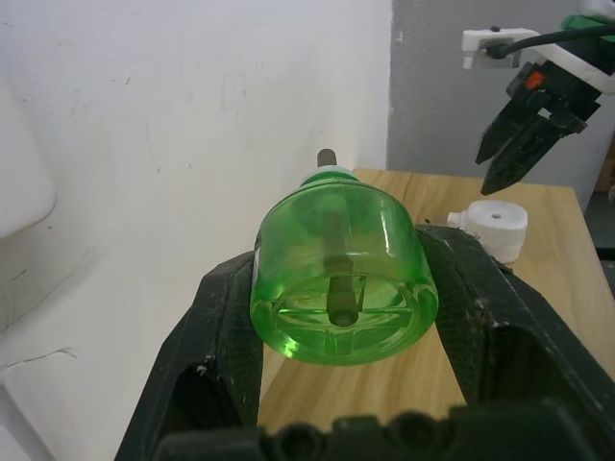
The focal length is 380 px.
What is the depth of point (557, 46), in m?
0.259
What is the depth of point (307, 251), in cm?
7.8
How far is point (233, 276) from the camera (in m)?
0.082
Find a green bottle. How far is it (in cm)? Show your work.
Pixel: (344, 295)
Edge pixels: (255, 259), (429, 271)
Size in the image = √((429 - 255)² + (271 - 259)²) = 174 px
True size ≈ 3.9 cm
Distance = focal length × true size / size in the image = 380 × 3.9 / 174 = 8.5 cm
